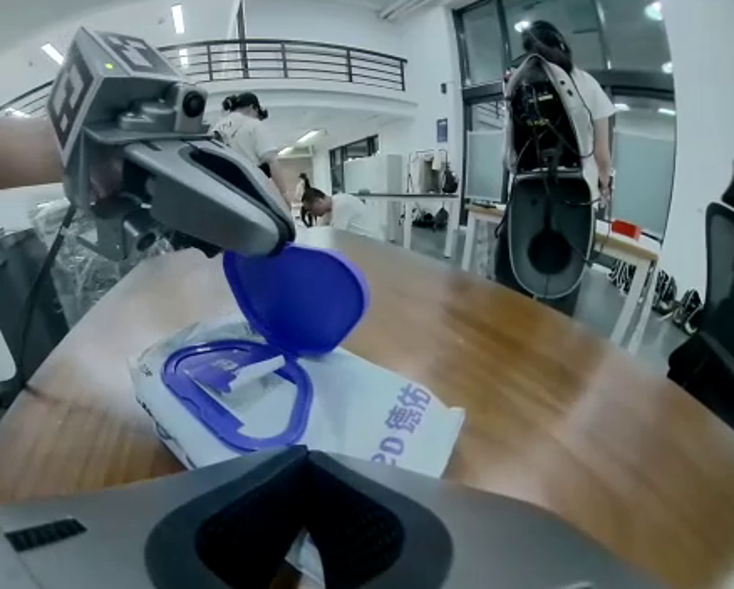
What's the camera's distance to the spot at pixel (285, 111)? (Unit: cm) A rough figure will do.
Approximately 369 cm

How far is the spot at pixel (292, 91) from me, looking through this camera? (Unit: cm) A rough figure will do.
Approximately 341 cm

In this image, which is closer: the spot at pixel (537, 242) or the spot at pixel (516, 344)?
The spot at pixel (516, 344)

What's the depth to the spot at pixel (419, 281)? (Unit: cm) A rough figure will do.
Approximately 39 cm

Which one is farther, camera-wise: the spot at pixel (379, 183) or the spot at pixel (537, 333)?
The spot at pixel (379, 183)

